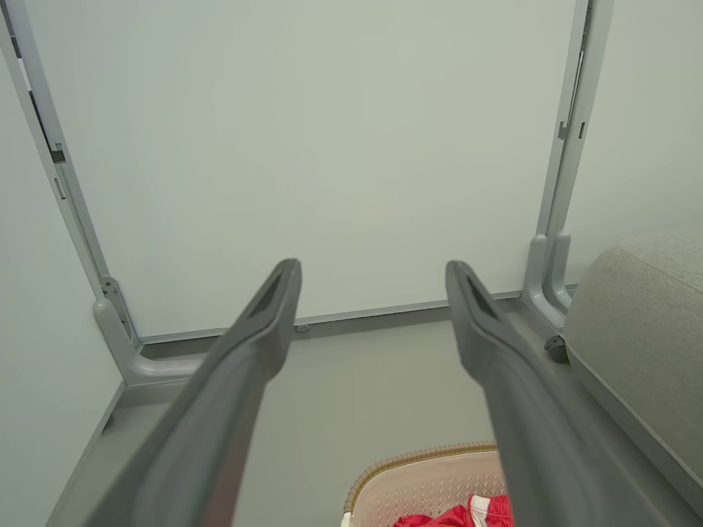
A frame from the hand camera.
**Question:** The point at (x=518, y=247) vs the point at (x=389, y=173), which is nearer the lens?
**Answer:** point at (x=389, y=173)

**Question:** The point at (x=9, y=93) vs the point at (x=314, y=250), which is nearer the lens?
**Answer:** point at (x=9, y=93)

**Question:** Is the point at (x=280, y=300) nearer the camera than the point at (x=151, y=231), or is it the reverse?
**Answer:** point at (x=280, y=300)

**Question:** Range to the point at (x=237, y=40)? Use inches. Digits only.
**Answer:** 22.9

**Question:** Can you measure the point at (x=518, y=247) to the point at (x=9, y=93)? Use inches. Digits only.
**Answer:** 37.9

